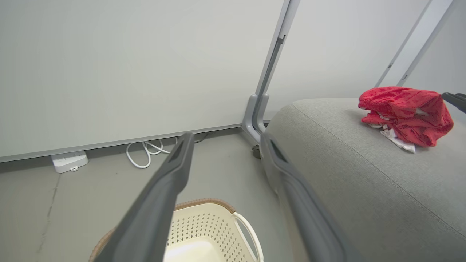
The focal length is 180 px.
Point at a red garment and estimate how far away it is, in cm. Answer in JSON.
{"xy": [395, 101], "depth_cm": 40.4}
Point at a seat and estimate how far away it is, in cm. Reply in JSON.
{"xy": [390, 191], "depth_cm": 33.3}
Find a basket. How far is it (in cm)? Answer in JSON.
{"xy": [206, 239], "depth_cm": 47.4}
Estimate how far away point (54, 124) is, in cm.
49.4
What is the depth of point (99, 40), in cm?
44.0
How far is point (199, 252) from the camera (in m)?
0.452
